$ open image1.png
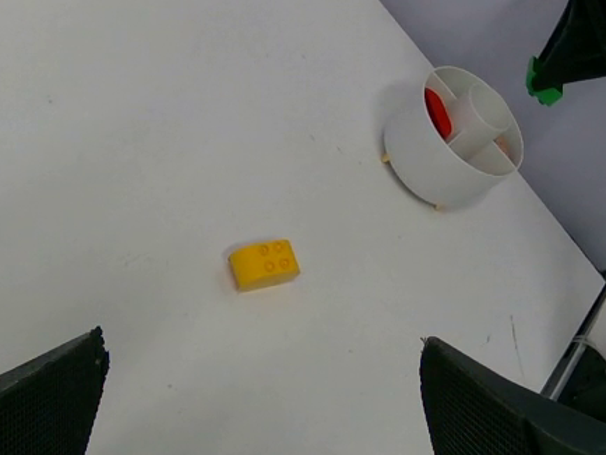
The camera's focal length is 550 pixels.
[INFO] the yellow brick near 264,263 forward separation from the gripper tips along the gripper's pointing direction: 24 cm
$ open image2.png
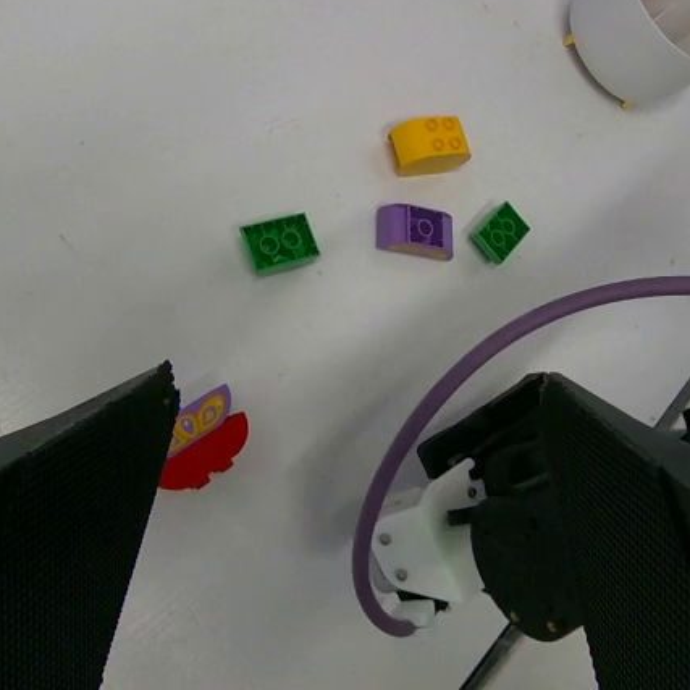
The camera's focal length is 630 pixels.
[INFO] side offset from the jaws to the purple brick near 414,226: right: 3 cm
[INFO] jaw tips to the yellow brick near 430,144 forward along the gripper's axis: 31 cm
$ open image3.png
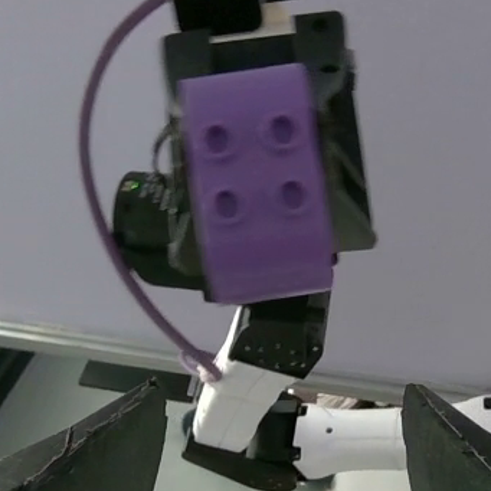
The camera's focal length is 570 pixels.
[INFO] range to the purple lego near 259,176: 14 cm
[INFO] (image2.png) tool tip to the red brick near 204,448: 23 cm
